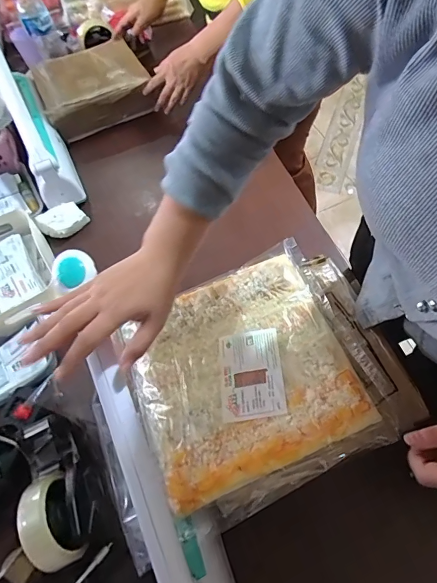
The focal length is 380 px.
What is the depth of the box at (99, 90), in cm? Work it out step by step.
Edges: (44, 110), (147, 70)
True size: about 26.5 cm
Size in the image = sqrt((147 - 44)^2 + (110 - 70)^2) = 110 px
Distance = focal length * true size / size in the image = 380 * 26.5 / 110 = 91.5 cm
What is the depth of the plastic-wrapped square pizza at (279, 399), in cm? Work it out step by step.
Edges: (150, 442), (363, 332)
True size: about 29.3 cm
Size in the image = sqrt((363 - 150)^2 + (442 - 332)^2) = 240 px
Distance = focal length * true size / size in the image = 380 * 29.3 / 240 = 46.4 cm
